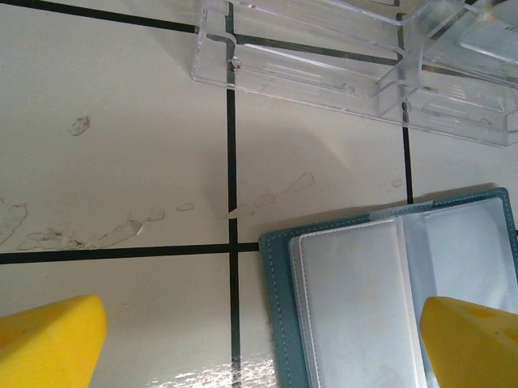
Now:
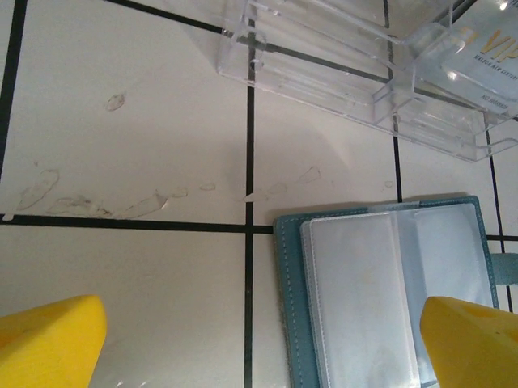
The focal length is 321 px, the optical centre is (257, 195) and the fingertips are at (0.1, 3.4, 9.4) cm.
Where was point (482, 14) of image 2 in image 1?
out of view
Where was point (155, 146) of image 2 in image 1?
[126, 168]
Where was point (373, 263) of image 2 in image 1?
[374, 276]
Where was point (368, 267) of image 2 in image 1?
[368, 281]
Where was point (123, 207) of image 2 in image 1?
[96, 236]
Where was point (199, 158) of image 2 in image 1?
[175, 176]
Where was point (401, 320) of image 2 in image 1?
[406, 335]
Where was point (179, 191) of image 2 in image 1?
[154, 214]
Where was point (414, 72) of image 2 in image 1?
[422, 53]
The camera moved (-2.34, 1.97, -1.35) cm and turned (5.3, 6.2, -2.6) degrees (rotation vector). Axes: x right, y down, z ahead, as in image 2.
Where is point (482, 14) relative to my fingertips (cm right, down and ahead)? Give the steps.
Same point in image 1: out of view, so can't triangulate
Depth ≈ 15.3 cm
Right of the camera ≈ 10.9 cm
Down from the camera ≈ -8.8 cm
Offset = (right, down, depth) - fingertips = (10.9, -8.8, 15.3) - (0.1, 3.4, 9.4) = (10.8, -12.2, 5.9) cm
Would the fingertips close on that exact spot? no
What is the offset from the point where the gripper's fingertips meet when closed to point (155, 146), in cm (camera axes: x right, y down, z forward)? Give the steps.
Same point in image 1: (126, 168)
Lens distortion: small
Without the rotation = (126, 168) rotated by (-5.3, -6.2, 2.6) degrees = (85, 190)
Shift in x = 85 - 155 = -70 px
Pixels from centre = 85 - 257 = -172 px
Depth = (focal length × move right - pixels from centre × move ahead) / shift = (321 × (-2.34) - (-172) × (-1.35)) / (-70) = (-751.14 - 232.2) / (-70) = -983.34 / (-70) = 14.0 cm
Right of the camera = (x - centre x) × depth / focal length = (155 - 257) × 14.0 / 321 = -4.4 cm
Down from the camera = (y - centre y) × depth / focal length = (146 - 195) × 14.0 / 321 = -2.1 cm
Offset = (right, down, depth) - fingertips = (-4.4, -2.1, 14.0) - (0.1, 3.4, 9.4) = (-4.5, -5.5, 4.6) cm
Would the fingertips close on that exact spot? no
